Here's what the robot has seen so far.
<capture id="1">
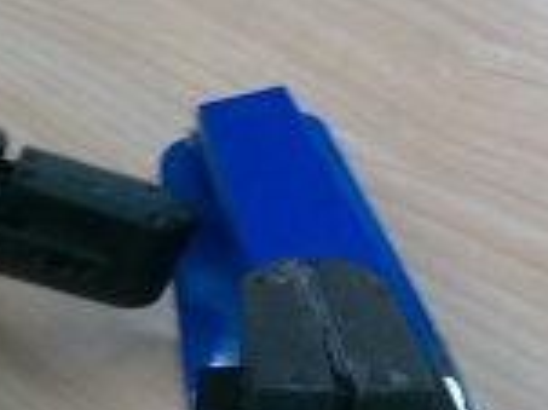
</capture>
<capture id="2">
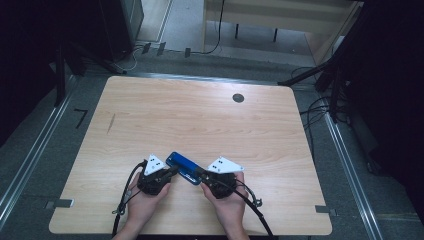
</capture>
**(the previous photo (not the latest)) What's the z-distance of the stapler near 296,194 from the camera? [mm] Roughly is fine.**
Roughly 169 millimeters.

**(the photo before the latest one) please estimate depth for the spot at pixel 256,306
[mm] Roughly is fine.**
About 91 millimeters.

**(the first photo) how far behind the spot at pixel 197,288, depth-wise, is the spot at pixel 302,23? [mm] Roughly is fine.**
About 96 millimeters.

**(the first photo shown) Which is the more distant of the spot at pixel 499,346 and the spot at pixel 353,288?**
It's the spot at pixel 499,346.

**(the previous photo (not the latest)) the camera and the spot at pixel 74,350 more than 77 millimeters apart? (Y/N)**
Y

